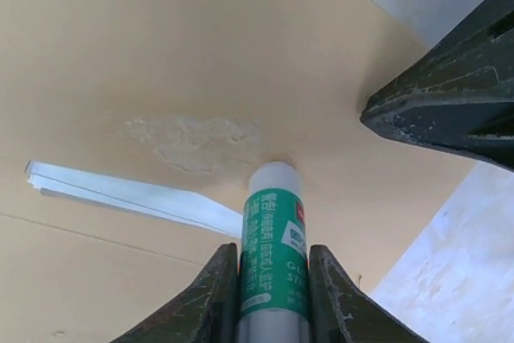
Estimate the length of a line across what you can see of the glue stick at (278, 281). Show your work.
Real span ≈ 1.4 cm
Endpoints: (241, 281), (307, 281)
Span in the image = 307 - 241 = 66 px
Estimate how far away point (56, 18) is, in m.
0.126
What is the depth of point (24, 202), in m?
0.150
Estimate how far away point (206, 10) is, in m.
0.140
